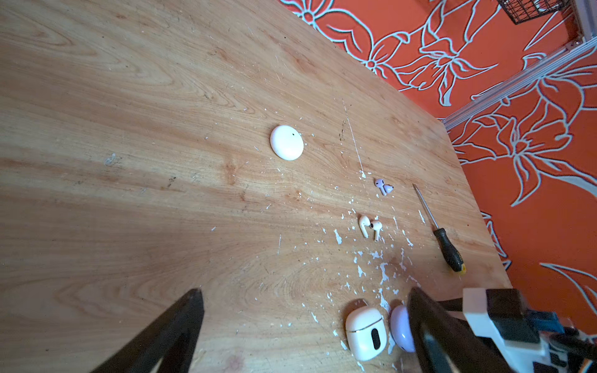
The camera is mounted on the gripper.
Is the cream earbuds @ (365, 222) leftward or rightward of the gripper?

right

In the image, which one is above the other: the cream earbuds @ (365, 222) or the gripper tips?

the cream earbuds @ (365, 222)

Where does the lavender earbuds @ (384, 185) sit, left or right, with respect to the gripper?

right

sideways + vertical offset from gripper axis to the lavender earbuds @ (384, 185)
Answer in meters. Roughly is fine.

0.16 right / 0.10 down

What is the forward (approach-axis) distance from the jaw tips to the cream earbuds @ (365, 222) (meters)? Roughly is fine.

0.20

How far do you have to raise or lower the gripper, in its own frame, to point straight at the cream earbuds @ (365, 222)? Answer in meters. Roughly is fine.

0.12 down

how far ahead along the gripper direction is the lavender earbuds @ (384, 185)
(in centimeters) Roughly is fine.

29

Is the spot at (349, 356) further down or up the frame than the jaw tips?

down

